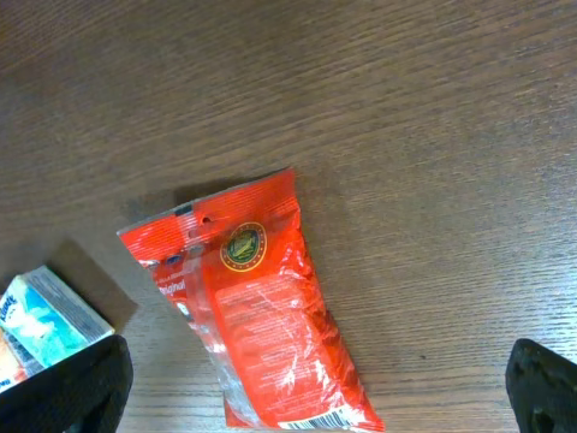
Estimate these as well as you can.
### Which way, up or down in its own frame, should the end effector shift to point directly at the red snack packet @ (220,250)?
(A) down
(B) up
A

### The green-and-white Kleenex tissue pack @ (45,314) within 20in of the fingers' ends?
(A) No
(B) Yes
B

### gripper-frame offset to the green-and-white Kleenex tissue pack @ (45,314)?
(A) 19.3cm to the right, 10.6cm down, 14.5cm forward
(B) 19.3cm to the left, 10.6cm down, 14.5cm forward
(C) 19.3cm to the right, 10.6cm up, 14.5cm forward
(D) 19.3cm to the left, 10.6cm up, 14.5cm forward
B

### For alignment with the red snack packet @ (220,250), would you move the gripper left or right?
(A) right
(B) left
B

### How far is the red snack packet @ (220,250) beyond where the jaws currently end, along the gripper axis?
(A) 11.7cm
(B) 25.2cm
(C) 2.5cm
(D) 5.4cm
A

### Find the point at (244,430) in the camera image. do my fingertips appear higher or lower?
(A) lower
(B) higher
B

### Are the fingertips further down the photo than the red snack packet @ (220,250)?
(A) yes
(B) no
A

